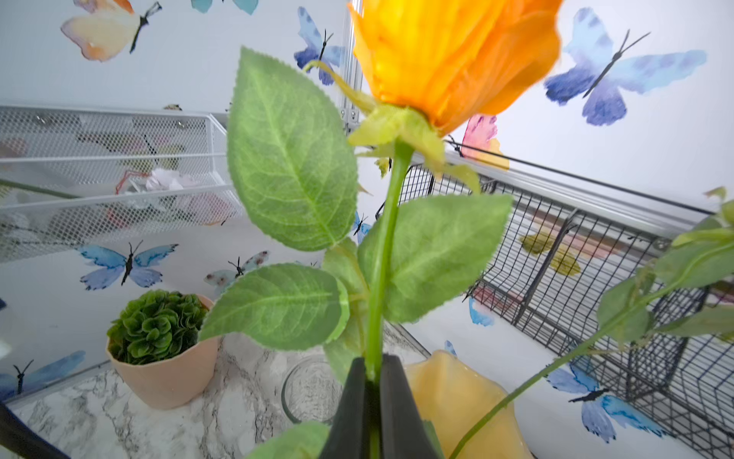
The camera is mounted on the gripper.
the surface at (404, 77) z-depth (millimetres) = 71
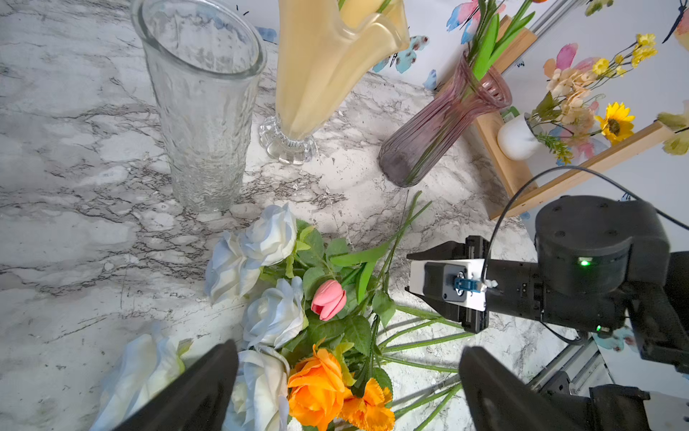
the surface at (224, 358) z-depth (millimetres) = 92
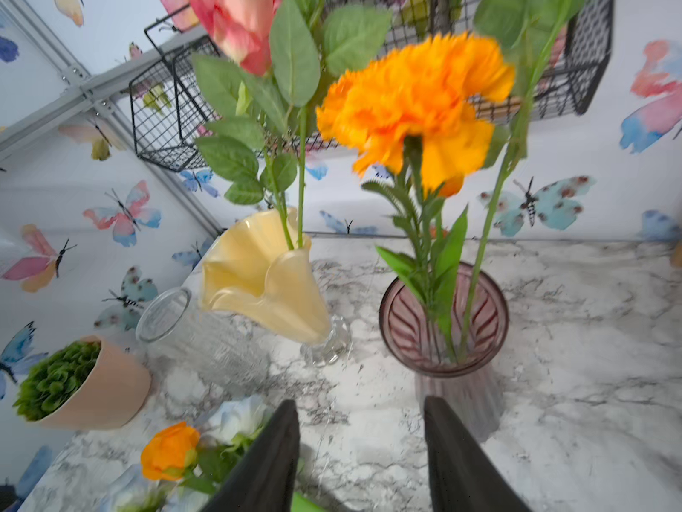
the surface at (366, 321) z-depth (millimetres) = 491
